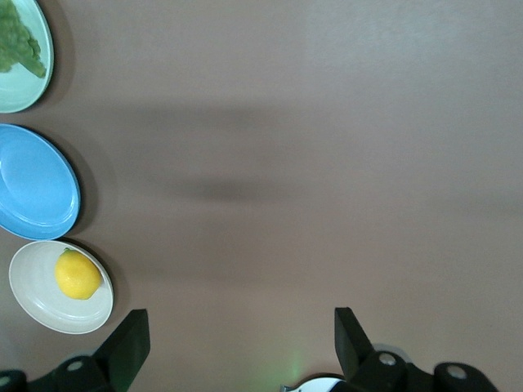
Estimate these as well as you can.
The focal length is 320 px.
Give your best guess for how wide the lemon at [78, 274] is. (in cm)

Around 8 cm across.

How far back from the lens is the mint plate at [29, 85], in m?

The depth is 0.45 m.

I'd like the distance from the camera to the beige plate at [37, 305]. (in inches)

Roughly 23 in from the viewpoint.

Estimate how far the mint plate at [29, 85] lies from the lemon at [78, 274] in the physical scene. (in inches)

They're about 12 in apart.

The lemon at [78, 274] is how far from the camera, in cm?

I'd say 51 cm.

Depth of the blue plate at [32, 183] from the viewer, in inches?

I'd say 21 in.

